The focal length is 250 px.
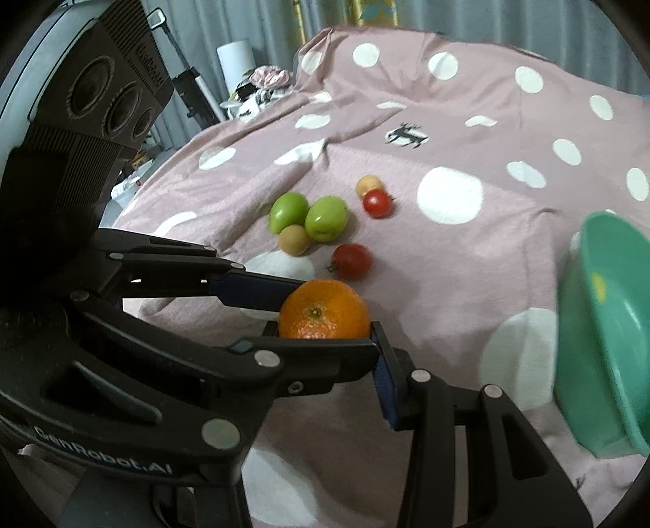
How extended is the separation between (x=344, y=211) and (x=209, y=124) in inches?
55.28

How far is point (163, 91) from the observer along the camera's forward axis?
75 millimetres

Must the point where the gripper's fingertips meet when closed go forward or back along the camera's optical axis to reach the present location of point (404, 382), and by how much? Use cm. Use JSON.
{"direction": "back", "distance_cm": 5.5}

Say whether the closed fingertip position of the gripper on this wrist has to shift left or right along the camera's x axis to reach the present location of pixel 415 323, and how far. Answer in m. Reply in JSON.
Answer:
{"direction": "right", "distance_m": 0.060}

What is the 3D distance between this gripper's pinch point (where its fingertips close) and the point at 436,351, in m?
0.075

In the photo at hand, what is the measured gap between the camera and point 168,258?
9.8cm

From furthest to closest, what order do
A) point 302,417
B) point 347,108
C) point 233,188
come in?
point 347,108, point 233,188, point 302,417

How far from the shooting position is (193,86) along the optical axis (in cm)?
93.1

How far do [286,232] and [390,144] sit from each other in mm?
231

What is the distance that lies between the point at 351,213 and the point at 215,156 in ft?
0.991

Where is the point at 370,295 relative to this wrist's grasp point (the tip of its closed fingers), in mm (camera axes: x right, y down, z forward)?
(32, -14, 55)

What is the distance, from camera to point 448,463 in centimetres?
4.0

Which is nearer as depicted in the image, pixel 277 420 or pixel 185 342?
pixel 185 342

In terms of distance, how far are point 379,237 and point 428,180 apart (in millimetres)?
88

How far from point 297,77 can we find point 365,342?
0.711m

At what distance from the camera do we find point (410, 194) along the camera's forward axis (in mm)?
247

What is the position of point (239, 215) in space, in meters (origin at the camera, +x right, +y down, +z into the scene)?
(-0.082, -0.047, 0.224)

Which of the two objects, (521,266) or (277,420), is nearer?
(277,420)

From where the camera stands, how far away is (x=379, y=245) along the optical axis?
0.709ft

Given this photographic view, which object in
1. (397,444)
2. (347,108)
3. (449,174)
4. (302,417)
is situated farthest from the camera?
(347,108)

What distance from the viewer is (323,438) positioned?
117 mm

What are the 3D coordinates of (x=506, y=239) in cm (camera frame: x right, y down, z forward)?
(16.3, -2.3, 18.2)

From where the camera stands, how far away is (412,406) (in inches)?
2.64

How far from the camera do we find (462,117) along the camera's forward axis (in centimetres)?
39.4

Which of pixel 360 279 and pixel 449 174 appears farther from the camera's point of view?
pixel 449 174

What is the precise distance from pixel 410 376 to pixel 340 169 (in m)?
0.257

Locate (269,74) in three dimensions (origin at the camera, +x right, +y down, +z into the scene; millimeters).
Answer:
(-177, -594, 598)
